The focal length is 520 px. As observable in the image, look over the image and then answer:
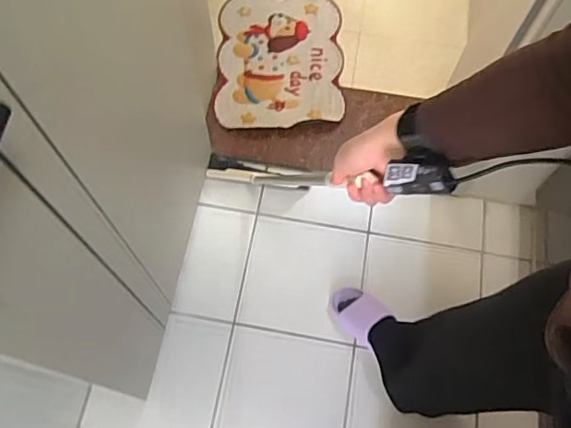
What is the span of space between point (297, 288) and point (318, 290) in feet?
0.18

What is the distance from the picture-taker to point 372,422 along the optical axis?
4.095ft

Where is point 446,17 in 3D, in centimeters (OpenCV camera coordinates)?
(53.8, -65.7, 175.7)

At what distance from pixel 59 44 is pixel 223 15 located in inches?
27.87

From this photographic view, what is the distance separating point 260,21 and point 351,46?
11.92 inches

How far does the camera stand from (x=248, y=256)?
4.555 ft

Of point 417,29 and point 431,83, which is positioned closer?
point 431,83

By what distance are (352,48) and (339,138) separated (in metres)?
0.33

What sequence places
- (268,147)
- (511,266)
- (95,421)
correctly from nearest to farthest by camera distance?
(95,421) → (511,266) → (268,147)

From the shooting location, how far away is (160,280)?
50.66 inches

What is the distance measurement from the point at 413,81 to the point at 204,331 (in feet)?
3.04

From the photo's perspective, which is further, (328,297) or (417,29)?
(417,29)

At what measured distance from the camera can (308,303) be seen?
133.8 centimetres

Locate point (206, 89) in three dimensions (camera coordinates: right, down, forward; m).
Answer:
(-0.240, -0.378, 1.577)

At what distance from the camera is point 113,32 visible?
2.12m

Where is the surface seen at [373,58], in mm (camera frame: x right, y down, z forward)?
(264, -469, 1587)

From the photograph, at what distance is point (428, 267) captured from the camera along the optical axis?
1358mm

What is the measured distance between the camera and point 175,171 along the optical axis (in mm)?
1390

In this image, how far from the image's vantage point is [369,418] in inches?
49.30

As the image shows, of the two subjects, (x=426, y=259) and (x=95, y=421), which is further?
(x=426, y=259)

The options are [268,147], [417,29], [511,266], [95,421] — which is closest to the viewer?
[95,421]

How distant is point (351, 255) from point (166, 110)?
0.66 metres

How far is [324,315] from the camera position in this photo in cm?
132.6
